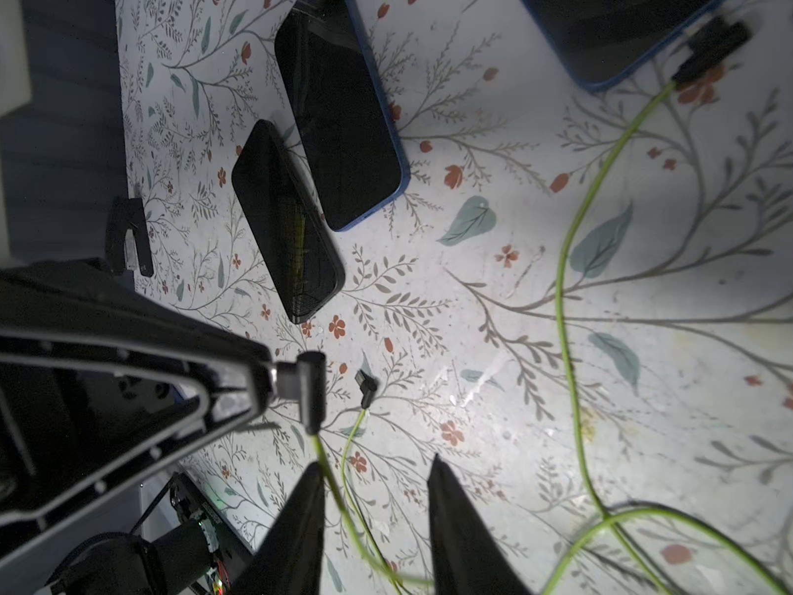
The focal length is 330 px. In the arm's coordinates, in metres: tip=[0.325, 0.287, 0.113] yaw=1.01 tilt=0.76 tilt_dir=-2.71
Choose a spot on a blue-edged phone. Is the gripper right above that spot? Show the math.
Blue-edged phone: at (321, 46)
Where the gripper would land: (504, 384)
Gap right in the image ≈ -0.119 m
Gap up in the image ≈ 0.190 m
Image right, in the arm's axes = (cos(yaw), sin(yaw)) = (cos(1.01), sin(1.01)) = (0.532, 0.847)
Image up, in the arm's axes = (-sin(yaw), cos(yaw)) = (-0.847, 0.532)
Move = gap right × image right + gap up × image up = -0.119 × (0.532, 0.847) + 0.190 × (-0.847, 0.532) = (-0.224, 0.000) m
New position = tip + move = (0.325, 0.287) + (-0.224, 0.000) = (0.101, 0.287) m
Length of the move = √((-0.224)² + 0.000²) = 0.224 m
Lined up (within 0.02 m)? 0.224 ≥ 0.02, so no
